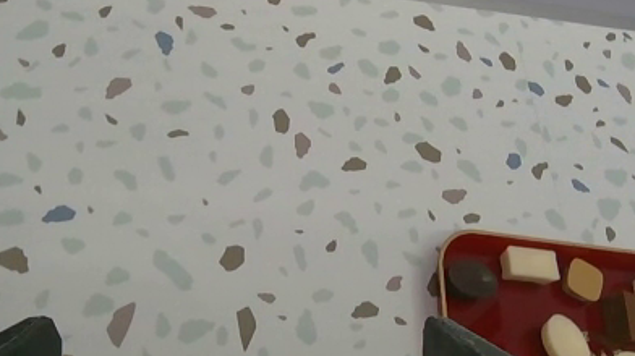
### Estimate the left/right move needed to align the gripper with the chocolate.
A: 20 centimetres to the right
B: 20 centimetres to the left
A: 20 centimetres to the right

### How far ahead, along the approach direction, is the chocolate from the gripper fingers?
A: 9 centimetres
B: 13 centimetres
B: 13 centimetres

